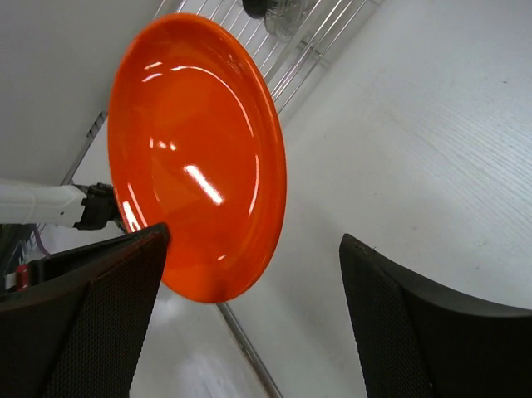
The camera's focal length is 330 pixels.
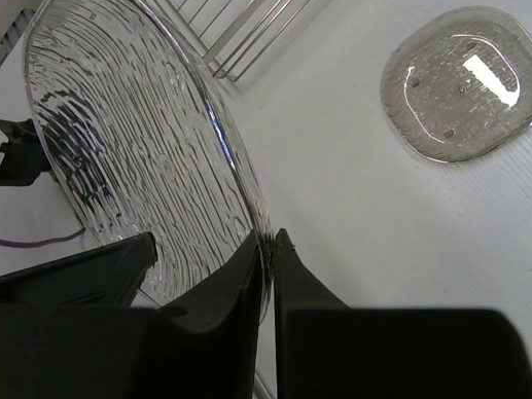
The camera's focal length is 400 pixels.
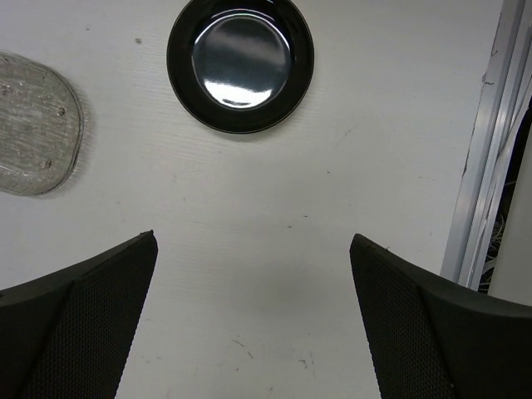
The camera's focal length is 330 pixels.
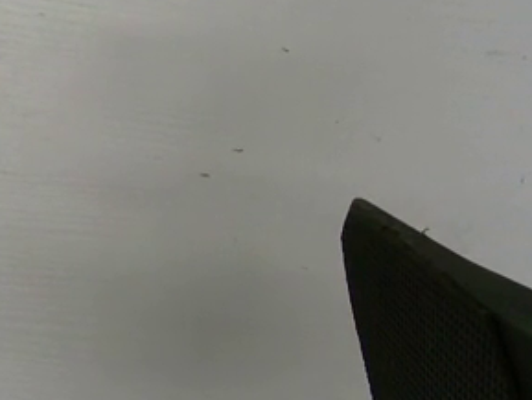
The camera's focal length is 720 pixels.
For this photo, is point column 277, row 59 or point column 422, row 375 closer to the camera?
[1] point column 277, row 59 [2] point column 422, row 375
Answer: [2]
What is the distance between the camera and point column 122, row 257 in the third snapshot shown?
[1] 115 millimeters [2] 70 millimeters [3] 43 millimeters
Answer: [1]
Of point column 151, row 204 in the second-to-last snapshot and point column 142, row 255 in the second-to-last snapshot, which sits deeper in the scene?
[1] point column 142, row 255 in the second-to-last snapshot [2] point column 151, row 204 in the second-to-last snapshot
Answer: [2]
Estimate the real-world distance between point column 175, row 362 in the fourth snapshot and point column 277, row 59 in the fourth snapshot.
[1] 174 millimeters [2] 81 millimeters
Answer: [1]
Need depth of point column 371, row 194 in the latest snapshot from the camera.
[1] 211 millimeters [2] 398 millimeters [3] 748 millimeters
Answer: [2]
